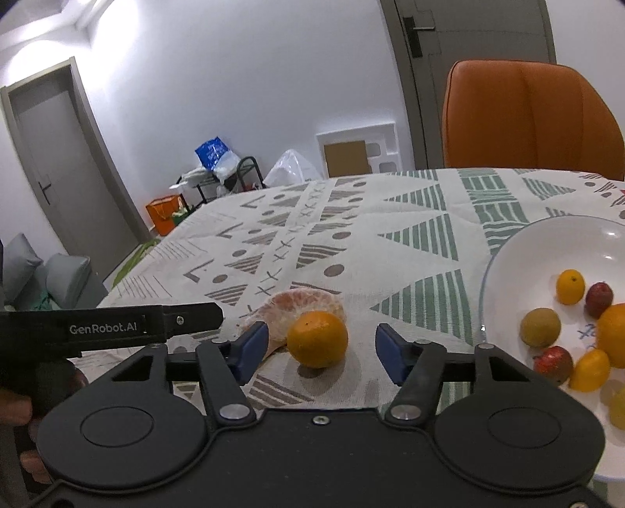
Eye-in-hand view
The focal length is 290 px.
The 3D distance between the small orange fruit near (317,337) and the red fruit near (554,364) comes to 14.0 cm.
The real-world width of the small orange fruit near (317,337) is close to 3.9 cm.
